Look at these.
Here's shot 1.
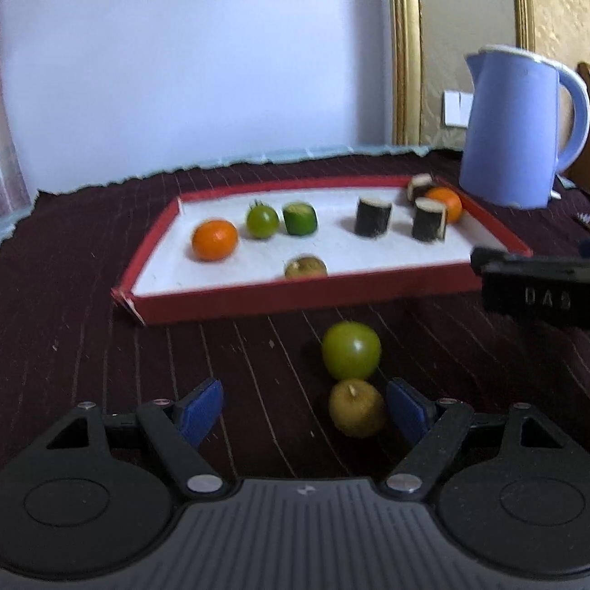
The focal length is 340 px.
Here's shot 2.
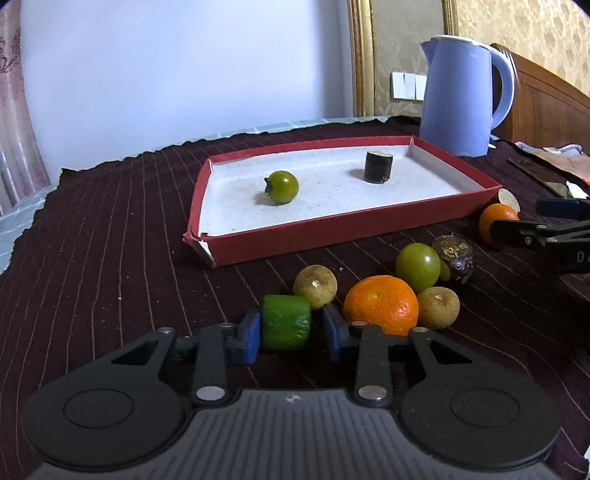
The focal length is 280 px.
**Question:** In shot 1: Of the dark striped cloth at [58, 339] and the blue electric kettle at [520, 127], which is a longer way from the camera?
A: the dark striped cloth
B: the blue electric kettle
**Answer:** B

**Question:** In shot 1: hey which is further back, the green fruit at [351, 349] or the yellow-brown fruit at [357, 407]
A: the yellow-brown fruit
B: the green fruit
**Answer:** B

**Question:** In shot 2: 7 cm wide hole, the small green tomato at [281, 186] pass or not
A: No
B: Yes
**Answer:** B

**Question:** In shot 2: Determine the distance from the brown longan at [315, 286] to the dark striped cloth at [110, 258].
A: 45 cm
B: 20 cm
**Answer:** B

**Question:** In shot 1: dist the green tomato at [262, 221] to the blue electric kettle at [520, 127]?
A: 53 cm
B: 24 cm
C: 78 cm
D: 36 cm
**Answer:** D

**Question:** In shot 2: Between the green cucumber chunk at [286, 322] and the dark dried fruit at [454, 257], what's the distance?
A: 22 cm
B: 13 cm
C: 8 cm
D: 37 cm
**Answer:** B

